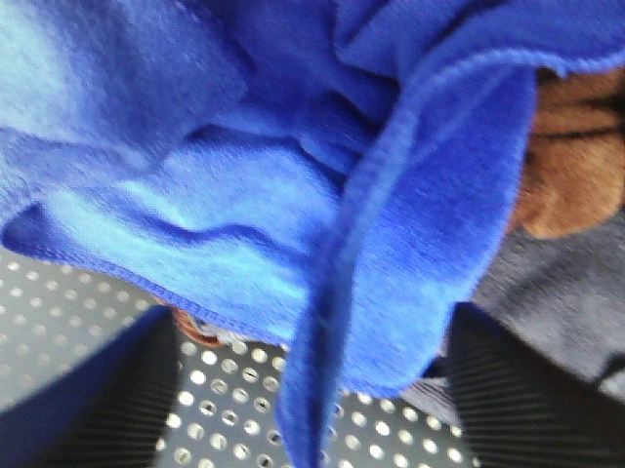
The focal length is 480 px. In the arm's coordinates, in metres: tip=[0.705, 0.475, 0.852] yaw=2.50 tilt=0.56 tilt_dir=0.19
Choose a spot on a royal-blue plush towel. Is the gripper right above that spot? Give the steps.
Royal-blue plush towel: pixel (294, 195)
Going straight down, the gripper lands at: (352, 252)
Gap right in the image ≈ -0.027 m
Gap up in the image ≈ -0.004 m
Image right, in the arm's axes = (cos(yaw), sin(yaw)) = (cos(2.50), sin(2.50)) = (-0.801, 0.598)
Image up, in the arm's axes = (-sin(yaw), cos(yaw)) = (-0.598, -0.801)
Move = gap right × image right + gap up × image up = -0.027 × (-0.801, 0.598) + (-0.004) × (-0.598, -0.801) = (0.024, -0.013) m
Target = tip + move = (0.705, 0.475) + (0.024, -0.013) = (0.729, 0.462) m
Length of the move = √(0.024² + (-0.013)²) = 0.027 m
Lined up (within 0.02 m)? 0.027 ≥ 0.02, so no
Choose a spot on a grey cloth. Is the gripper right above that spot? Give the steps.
Grey cloth: pixel (547, 293)
Going straight down, the gripper lands at: (352, 252)
Gap right in the image ≈ 0.059 m
Gap up in the image ≈ -0.016 m
Image right, in the arm's axes = (cos(yaw), sin(yaw)) = (cos(2.50), sin(2.50)) = (-0.801, 0.598)
Image up, in the arm's axes = (-sin(yaw), cos(yaw)) = (-0.598, -0.801)
Move = gap right × image right + gap up × image up = 0.059 × (-0.801, 0.598) + (-0.016) × (-0.598, -0.801) = (-0.038, 0.048) m
Target = tip + move = (0.705, 0.475) + (-0.038, 0.048) = (0.667, 0.523) m
Length of the move = √((-0.038)² + 0.048²) = 0.061 m
Lined up (within 0.02 m)? 0.061 ≥ 0.02, so no
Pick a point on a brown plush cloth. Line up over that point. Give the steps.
Brown plush cloth: pixel (571, 166)
Going straight down, the gripper lands at: (352, 252)
Gap right in the image ≈ 0.051 m
Gap up in the image ≈ 0.023 m
Image right, in the arm's axes = (cos(yaw), sin(yaw)) = (cos(2.50), sin(2.50)) = (-0.801, 0.598)
Image up, in the arm's axes = (-sin(yaw), cos(yaw)) = (-0.598, -0.801)
Move = gap right × image right + gap up × image up = 0.051 × (-0.801, 0.598) + 0.023 × (-0.598, -0.801) = (-0.055, 0.012) m
Target = tip + move = (0.705, 0.475) + (-0.055, 0.012) = (0.650, 0.487) m
Length of the move = √((-0.055)² + 0.012²) = 0.056 m
Already lined up (within 0.02 m)? 0.056 ≥ 0.02, so no
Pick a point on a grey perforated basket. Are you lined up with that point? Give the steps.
Grey perforated basket: pixel (226, 410)
Going straight down, the gripper lands at: (352, 252)
Gap right in the image ≈ -0.041 m
Gap up in the image ≈ -0.101 m
Image right, in the arm's axes = (cos(yaw), sin(yaw)) = (cos(2.50), sin(2.50)) = (-0.801, 0.598)
Image up, in the arm's axes = (-sin(yaw), cos(yaw)) = (-0.598, -0.801)
Move = gap right × image right + gap up × image up = -0.041 × (-0.801, 0.598) + (-0.101) × (-0.598, -0.801) = (0.093, 0.056) m
Target = tip + move = (0.705, 0.475) + (0.093, 0.056) = (0.798, 0.531) m
Length of the move = √(0.093² + 0.056²) = 0.109 m
Lined up (within 0.02 m)? 0.109 ≥ 0.02, so no
